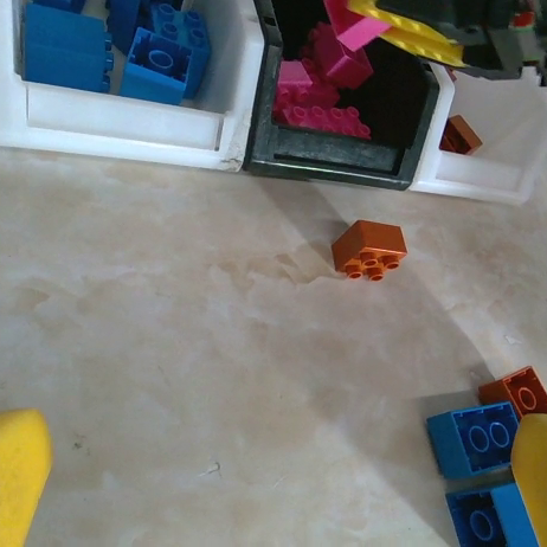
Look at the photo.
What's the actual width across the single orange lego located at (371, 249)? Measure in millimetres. 45 millimetres, roughly.
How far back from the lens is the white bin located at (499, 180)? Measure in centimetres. I'd estimate 34.5 centimetres.
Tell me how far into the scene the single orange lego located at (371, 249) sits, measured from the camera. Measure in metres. 0.265 metres, roughly.
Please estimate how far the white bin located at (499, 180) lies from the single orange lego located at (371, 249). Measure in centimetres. The distance is about 14.8 centimetres.
